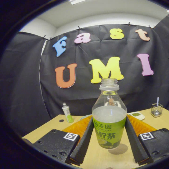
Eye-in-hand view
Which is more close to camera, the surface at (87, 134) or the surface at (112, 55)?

the surface at (87, 134)

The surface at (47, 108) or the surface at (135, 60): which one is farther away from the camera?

the surface at (47, 108)

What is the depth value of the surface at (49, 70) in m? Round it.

0.93 meters

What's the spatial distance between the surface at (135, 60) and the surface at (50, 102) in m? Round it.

1.19 meters

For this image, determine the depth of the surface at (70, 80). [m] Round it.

0.86 meters

